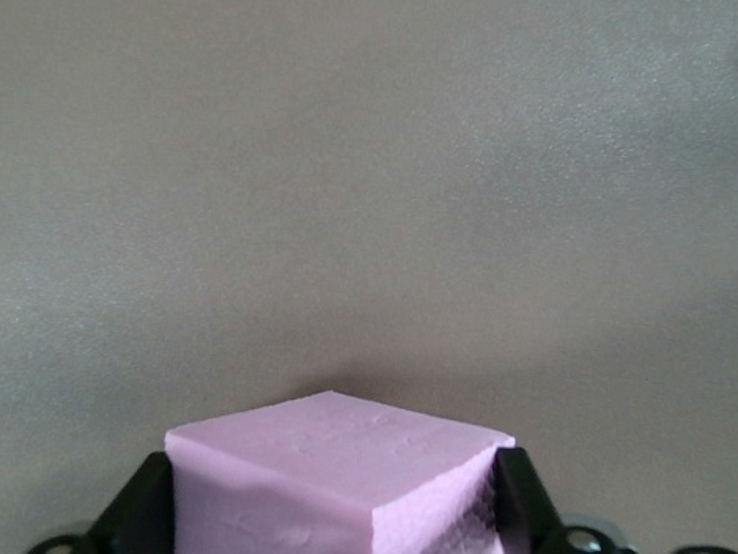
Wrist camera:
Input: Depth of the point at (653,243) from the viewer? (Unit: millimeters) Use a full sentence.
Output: Looking through the camera, the point at (653,243) is about 182 mm away.
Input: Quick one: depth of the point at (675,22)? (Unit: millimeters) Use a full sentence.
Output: The estimated depth of the point at (675,22) from the camera is 177 mm.
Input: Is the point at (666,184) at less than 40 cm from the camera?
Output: Yes
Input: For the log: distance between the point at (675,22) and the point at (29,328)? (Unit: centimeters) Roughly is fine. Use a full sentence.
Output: The segment joining the point at (675,22) and the point at (29,328) has a length of 22 cm.
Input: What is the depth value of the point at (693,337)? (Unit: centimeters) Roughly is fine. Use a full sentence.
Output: The range from the camera to the point at (693,337) is 18 cm.
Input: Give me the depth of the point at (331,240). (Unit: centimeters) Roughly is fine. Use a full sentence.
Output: The camera sees the point at (331,240) at a depth of 18 cm.
